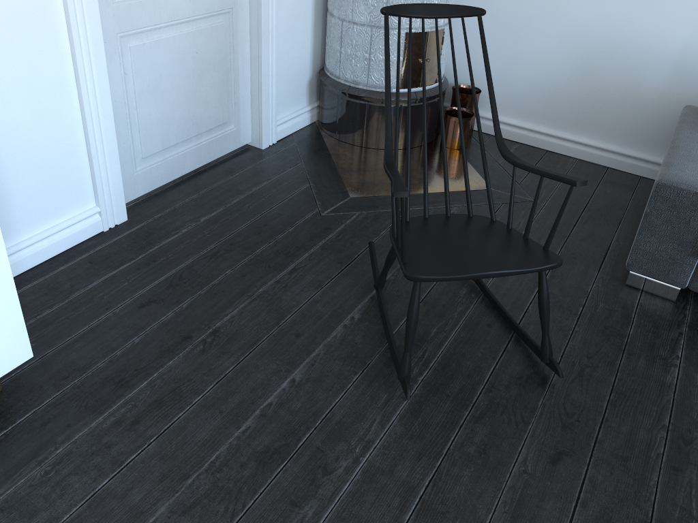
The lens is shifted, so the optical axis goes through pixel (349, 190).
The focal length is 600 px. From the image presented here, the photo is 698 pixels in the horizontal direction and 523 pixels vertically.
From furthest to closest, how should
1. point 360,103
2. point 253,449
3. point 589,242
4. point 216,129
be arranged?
point 360,103, point 216,129, point 589,242, point 253,449

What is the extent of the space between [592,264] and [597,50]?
1.29 meters

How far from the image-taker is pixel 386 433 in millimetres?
1723

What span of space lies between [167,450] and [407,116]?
1291 millimetres

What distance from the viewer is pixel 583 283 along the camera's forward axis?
2.42 meters

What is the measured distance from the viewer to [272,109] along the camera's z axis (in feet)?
10.7

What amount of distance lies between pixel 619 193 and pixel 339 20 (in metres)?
1.73

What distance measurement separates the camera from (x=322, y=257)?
2.45 metres

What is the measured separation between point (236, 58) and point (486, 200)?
144cm

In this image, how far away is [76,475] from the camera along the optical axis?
1.55 m

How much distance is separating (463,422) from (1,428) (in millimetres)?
1304

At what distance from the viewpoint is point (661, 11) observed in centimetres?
298

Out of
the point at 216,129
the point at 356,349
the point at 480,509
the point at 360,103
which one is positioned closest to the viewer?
the point at 480,509

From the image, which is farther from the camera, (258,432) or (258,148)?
(258,148)

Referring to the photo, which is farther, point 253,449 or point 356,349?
point 356,349

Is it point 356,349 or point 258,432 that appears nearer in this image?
point 258,432

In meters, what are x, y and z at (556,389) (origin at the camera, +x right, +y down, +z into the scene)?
(0.66, 0.64, 1.91)

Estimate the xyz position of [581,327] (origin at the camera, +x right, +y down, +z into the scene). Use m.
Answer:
(0.84, 0.50, 2.18)

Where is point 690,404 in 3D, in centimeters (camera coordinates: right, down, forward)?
(107, 68, 189)

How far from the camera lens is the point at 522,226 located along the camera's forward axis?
2.78 metres

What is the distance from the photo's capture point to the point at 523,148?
3.56m

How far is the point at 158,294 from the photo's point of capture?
219 centimetres

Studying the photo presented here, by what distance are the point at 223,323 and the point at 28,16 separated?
1217 mm
